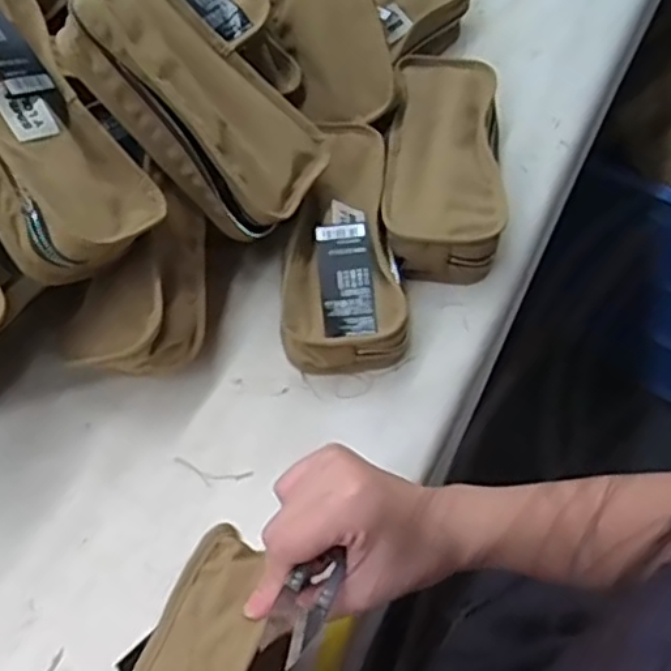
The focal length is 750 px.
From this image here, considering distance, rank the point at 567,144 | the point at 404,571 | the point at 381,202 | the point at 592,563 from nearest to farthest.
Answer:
the point at 404,571 → the point at 592,563 → the point at 381,202 → the point at 567,144

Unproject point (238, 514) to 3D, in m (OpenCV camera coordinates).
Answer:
(-0.061, 0.110, 0.467)

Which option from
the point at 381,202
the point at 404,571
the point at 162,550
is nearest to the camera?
the point at 404,571

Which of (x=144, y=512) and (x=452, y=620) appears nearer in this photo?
(x=144, y=512)

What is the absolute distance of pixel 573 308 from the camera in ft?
4.06

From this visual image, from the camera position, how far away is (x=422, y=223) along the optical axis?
1.726 ft

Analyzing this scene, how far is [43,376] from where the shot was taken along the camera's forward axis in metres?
0.51

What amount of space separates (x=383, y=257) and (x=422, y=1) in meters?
0.28

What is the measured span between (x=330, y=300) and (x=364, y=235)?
0.05 meters

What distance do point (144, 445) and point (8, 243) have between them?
0.16 meters

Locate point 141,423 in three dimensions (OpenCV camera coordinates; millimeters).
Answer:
(-131, 59, 501)

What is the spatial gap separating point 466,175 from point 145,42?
0.25 m

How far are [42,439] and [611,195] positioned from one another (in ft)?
2.63

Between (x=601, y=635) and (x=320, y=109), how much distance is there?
0.42 meters

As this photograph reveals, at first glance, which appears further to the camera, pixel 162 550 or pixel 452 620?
pixel 452 620

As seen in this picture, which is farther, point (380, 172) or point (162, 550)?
point (380, 172)

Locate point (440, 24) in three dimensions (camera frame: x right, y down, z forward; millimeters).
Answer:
(93, -275, 649)

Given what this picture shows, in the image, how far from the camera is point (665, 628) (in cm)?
33.0

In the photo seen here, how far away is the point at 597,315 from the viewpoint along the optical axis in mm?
1231

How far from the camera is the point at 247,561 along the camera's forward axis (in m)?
0.38

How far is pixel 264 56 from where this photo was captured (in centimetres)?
59.6

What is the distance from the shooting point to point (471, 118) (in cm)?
58.3

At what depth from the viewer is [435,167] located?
0.55m
